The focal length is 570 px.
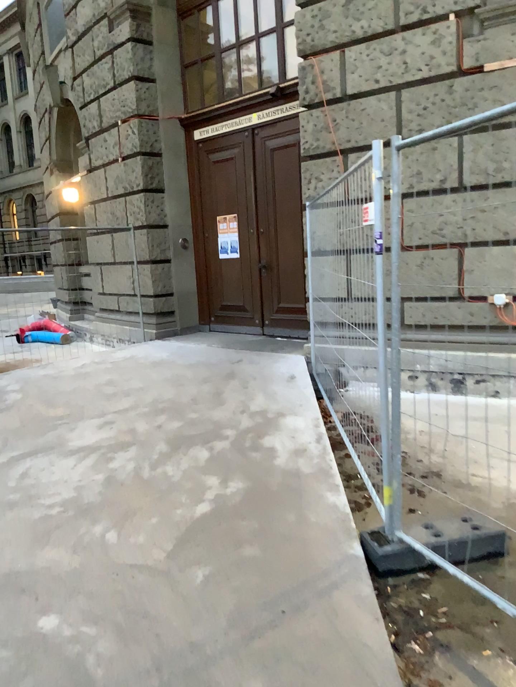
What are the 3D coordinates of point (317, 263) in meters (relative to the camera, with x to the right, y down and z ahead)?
(0.41, -0.49, 3.85)

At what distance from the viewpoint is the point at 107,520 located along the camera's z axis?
3078 millimetres

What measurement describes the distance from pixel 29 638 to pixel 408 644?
1.45 m

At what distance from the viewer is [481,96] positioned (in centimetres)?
210

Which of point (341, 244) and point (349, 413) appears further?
point (349, 413)

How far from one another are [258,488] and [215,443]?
795 millimetres

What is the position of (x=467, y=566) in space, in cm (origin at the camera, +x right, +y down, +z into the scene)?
(99, 108, 268)

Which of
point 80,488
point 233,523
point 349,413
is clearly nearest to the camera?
point 233,523

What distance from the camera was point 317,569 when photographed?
2555 millimetres

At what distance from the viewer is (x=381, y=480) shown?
2.79 metres

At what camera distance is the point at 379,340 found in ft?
8.58

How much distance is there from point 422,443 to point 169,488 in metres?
1.79

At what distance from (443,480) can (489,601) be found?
1.29 m

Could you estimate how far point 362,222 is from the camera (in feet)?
9.90

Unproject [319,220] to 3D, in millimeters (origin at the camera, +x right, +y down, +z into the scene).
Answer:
(402, -742, 3645)

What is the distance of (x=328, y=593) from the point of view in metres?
2.39

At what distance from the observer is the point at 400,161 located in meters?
2.45

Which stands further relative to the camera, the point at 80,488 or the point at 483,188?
the point at 80,488

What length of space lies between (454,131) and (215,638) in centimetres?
211

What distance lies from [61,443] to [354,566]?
2.53 meters

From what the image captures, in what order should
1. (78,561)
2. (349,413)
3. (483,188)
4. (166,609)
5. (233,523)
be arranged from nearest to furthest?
(483,188) < (166,609) < (78,561) < (233,523) < (349,413)

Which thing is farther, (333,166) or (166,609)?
(333,166)

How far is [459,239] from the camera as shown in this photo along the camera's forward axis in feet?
7.15
